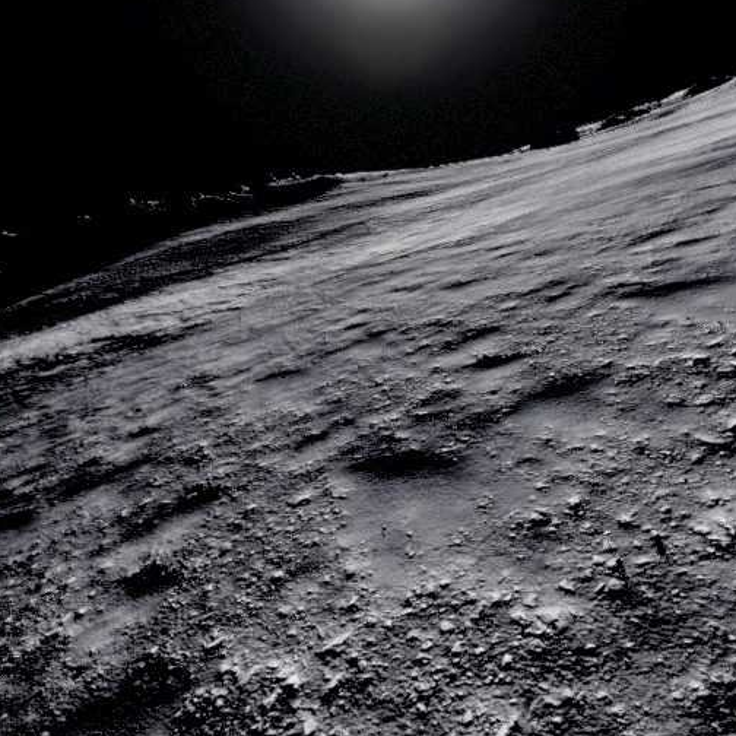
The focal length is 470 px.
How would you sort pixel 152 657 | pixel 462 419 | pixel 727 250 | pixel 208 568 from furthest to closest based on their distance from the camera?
pixel 727 250 > pixel 462 419 > pixel 208 568 > pixel 152 657

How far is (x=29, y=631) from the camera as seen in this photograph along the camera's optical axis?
4325 millimetres

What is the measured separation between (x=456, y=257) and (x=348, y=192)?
199ft

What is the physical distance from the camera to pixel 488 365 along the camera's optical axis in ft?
18.1

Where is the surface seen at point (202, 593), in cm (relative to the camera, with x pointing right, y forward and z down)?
(-129, 386, 175)

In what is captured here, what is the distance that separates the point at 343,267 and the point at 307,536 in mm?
15652

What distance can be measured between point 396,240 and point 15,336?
86.6 ft

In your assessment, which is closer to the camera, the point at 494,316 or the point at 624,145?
the point at 494,316

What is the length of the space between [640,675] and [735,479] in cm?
144

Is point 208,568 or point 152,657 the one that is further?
point 208,568

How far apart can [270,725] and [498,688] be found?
1258mm

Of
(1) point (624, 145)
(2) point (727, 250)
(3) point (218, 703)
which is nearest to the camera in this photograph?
(3) point (218, 703)

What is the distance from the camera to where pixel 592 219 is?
10.9 meters

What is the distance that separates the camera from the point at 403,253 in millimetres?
16694

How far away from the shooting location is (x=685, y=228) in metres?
7.61

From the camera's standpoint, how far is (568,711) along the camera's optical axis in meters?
2.19

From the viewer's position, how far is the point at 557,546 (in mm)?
2971

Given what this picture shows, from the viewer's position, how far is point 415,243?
18456 millimetres

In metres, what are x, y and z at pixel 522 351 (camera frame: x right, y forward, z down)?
(1.85, 5.55, -0.22)

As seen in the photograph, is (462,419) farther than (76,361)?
No

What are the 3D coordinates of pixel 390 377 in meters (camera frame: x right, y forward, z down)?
(0.31, 6.25, 0.10)

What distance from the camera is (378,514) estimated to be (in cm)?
387

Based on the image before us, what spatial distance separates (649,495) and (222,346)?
10457 millimetres
